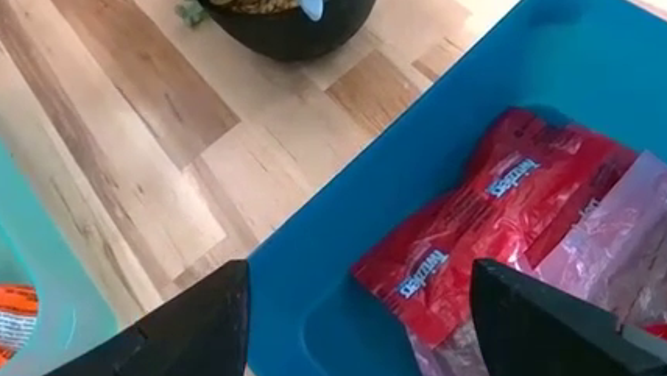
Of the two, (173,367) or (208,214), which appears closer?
(173,367)

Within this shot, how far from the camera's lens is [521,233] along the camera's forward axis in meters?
0.21

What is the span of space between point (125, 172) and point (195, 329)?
0.762ft

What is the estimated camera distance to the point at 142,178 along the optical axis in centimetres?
27.6

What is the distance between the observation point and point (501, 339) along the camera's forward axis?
9.2 centimetres

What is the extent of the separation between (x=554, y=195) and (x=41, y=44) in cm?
32.9

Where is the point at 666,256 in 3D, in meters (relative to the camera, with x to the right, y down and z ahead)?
(0.130, 0.027, 0.199)

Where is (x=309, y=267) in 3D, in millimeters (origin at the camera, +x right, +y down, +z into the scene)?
(-10, 32, 203)

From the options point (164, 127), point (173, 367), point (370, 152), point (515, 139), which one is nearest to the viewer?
point (173, 367)

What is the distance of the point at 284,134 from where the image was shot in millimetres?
271

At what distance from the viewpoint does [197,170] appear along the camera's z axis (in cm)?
27.2

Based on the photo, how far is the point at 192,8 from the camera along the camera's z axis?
0.32m

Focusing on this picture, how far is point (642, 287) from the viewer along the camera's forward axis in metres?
0.20

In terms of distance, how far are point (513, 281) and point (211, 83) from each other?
0.24 m

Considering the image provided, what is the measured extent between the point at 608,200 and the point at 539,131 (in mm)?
41

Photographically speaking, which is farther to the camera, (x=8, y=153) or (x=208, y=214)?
(x=8, y=153)

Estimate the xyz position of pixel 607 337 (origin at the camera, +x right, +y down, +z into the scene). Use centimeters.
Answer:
(3.8, 2.1, 7.0)

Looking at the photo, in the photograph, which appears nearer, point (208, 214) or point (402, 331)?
point (402, 331)

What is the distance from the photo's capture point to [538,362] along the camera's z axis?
80 mm

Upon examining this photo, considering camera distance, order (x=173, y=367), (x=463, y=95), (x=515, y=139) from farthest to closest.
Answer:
(x=515, y=139) > (x=463, y=95) > (x=173, y=367)

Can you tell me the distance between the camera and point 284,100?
279 mm

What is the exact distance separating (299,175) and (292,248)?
0.260ft

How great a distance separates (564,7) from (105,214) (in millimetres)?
241
